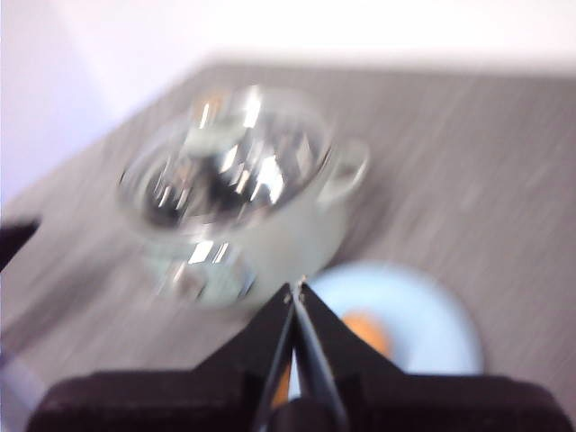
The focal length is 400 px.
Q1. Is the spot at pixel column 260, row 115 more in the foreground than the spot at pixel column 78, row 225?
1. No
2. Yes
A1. 2

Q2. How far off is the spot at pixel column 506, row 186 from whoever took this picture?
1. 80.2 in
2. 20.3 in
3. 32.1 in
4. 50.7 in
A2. 2

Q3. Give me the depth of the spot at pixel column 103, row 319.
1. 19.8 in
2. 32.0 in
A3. 1

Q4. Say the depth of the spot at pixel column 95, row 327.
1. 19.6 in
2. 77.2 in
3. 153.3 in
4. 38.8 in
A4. 1

